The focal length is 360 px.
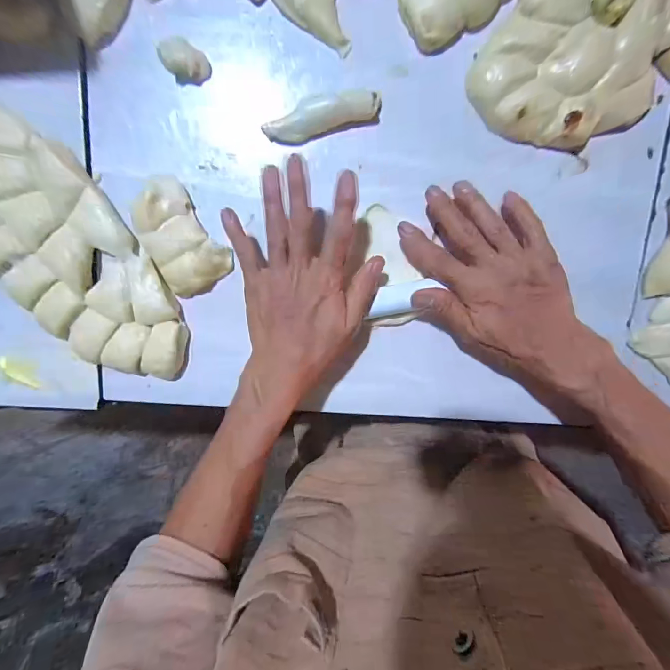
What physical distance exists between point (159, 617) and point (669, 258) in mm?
486

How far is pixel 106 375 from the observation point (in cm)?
35.0

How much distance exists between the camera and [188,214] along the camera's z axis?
1.040 feet

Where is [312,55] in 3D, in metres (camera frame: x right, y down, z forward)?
(-0.019, -0.233, 0.303)

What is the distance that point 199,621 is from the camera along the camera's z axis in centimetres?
23.7

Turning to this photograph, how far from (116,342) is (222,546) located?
0.195 m

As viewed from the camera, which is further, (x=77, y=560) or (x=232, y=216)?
(x=77, y=560)

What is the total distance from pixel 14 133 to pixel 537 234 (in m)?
0.431

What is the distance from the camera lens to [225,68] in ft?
1.011

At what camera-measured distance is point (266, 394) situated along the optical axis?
10.82 inches

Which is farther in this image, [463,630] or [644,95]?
[644,95]

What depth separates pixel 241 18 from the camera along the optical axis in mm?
299

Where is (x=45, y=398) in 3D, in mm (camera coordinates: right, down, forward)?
(-271, 60, 340)

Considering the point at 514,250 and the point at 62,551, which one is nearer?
the point at 514,250

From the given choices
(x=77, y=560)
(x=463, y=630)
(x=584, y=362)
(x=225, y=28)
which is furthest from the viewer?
(x=77, y=560)

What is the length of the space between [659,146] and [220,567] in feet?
1.636

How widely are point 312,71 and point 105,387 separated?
0.344 metres

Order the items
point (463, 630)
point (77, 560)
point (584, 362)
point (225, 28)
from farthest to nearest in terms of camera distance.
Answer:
point (77, 560) → point (225, 28) → point (584, 362) → point (463, 630)

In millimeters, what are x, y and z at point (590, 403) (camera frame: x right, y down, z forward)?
(193, 52, 273)

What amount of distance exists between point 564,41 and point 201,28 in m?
0.292

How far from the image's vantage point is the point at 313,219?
27.6cm

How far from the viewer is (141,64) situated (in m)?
0.305

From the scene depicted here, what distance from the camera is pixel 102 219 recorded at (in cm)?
31.4
